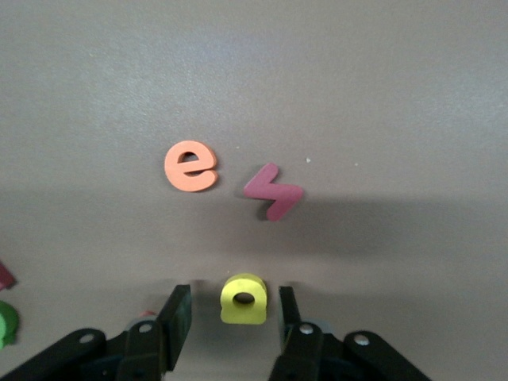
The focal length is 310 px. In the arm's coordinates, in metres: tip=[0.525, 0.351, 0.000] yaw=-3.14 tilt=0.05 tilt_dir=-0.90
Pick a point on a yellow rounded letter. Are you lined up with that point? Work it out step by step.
Yellow rounded letter: pixel (243, 299)
Spot straight below the gripper: (235, 303)
Gap right in the picture ≈ 0.004 m
Gap up in the picture ≈ 0.000 m
Picture right, in the arm's axes = (cos(yaw), sin(yaw)) = (cos(-3.14), sin(-3.14)) = (-1.000, -0.002)
Picture up, in the arm's axes = (-sin(yaw), cos(yaw)) = (0.002, -1.000)
Move = gap right · picture right + gap up · picture up = 0.004 · (-1.000, -0.002) + 0.000 · (0.002, -1.000) = (-0.004, 0.000) m
New position = tip + move = (0.525, 0.351) + (-0.004, 0.000) = (0.521, 0.351) m
Distance to move = √((-0.004)² + 0.000²) = 0.004 m
Lined up (within 0.02 m)? 0.004 < 0.02, so yes
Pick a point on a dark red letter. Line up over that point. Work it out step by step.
Dark red letter: pixel (273, 191)
Spot straight below the gripper: (235, 303)
Gap right in the picture ≈ 0.020 m
Gap up in the picture ≈ 0.061 m
Picture right, in the arm's axes = (cos(yaw), sin(yaw)) = (cos(-3.14), sin(-3.14)) = (-1.000, -0.002)
Picture up, in the arm's axes = (-sin(yaw), cos(yaw)) = (0.002, -1.000)
Move = gap right · picture right + gap up · picture up = 0.020 · (-1.000, -0.002) + 0.061 · (0.002, -1.000) = (-0.020, -0.061) m
New position = tip + move = (0.525, 0.351) + (-0.020, -0.061) = (0.505, 0.290) m
Distance to move = √((-0.020)² + (-0.061)²) = 0.064 m
Lined up to begin with (within 0.02 m)? 0.064 ≥ 0.02, so no
